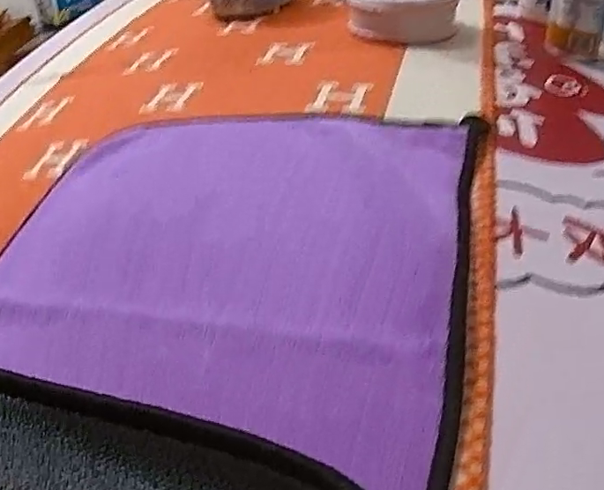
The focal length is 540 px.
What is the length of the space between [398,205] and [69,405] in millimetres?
209

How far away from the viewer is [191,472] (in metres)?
0.11

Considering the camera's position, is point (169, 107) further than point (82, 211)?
Yes

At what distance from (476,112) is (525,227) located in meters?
0.13

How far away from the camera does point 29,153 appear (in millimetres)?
435

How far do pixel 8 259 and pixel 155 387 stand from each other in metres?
0.17

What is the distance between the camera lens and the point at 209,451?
0.12m

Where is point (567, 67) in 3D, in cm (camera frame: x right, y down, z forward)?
(23.2, -18.0, 44.3)

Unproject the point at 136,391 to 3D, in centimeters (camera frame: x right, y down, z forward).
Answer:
(-7.5, 6.1, 22.6)

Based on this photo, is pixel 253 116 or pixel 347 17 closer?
pixel 253 116

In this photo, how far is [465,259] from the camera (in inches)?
9.89

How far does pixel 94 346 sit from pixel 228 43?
38.5 centimetres

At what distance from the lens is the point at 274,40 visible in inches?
20.48

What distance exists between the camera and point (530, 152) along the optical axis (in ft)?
1.10

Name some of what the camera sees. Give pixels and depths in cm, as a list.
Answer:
- grey underside (76, 464): 11.9 cm

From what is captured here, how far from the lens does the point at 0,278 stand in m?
0.30

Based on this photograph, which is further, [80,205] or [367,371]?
[80,205]

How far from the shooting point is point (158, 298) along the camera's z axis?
265 millimetres
